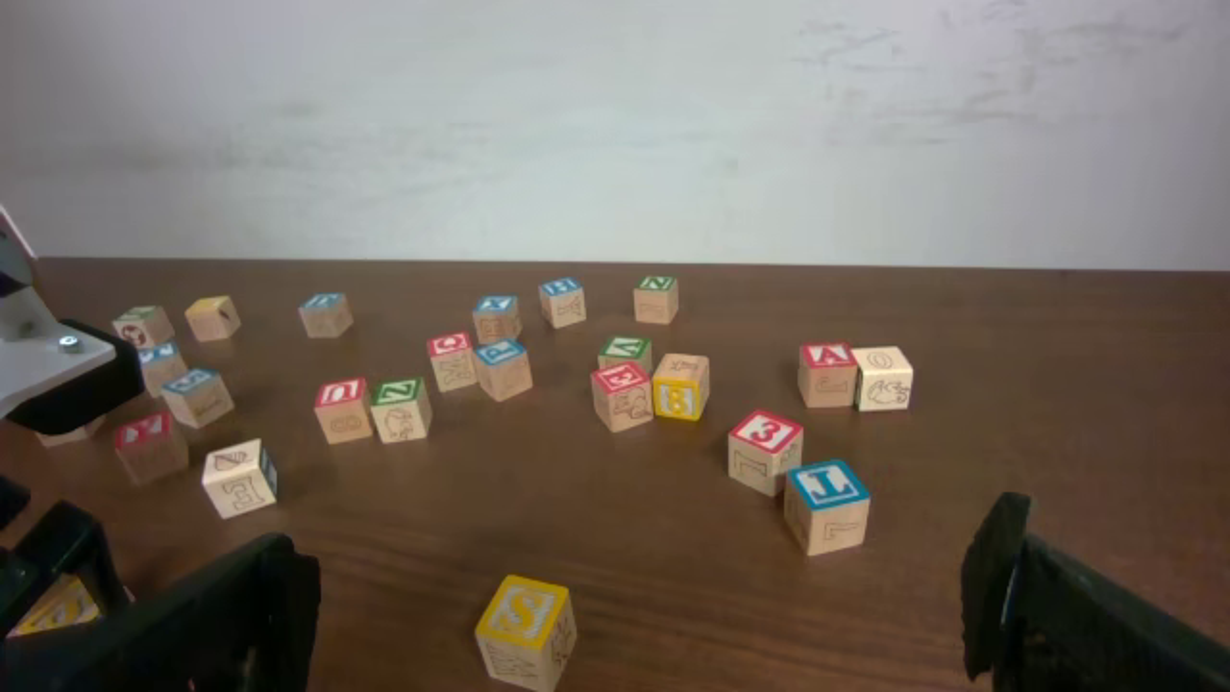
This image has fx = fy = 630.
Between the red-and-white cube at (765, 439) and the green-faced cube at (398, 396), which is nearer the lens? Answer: It's the red-and-white cube.
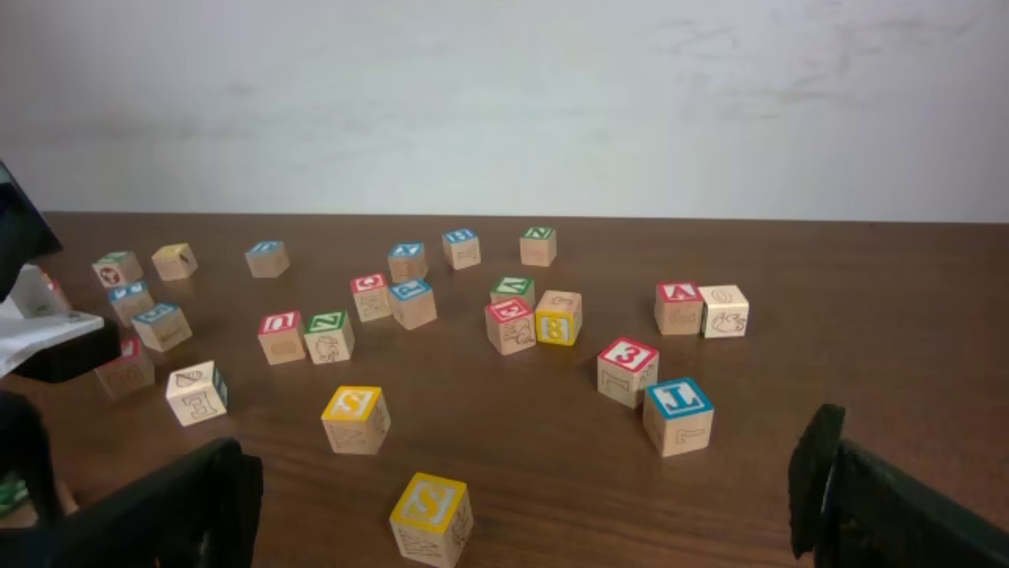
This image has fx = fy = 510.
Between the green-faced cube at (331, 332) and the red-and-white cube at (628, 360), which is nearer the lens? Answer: It's the red-and-white cube.
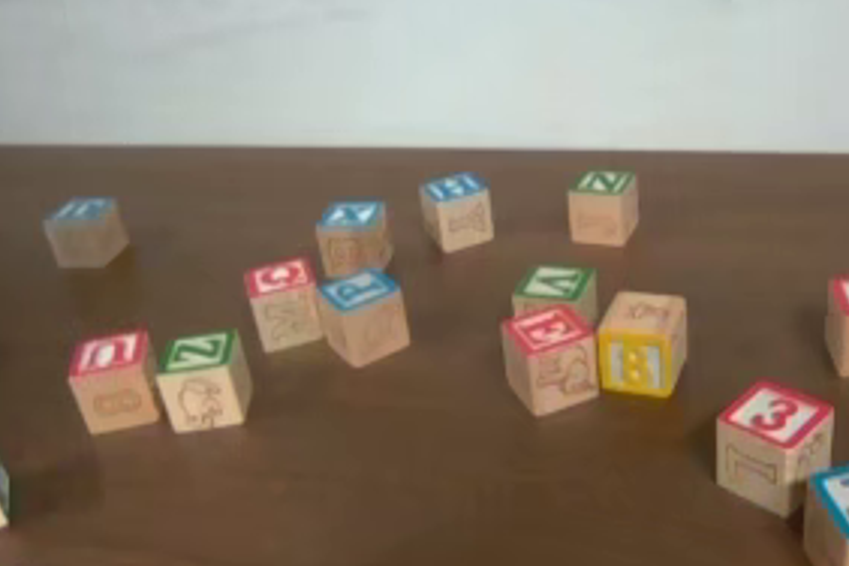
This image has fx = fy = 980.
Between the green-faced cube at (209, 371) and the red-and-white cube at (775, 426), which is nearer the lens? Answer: It's the red-and-white cube.
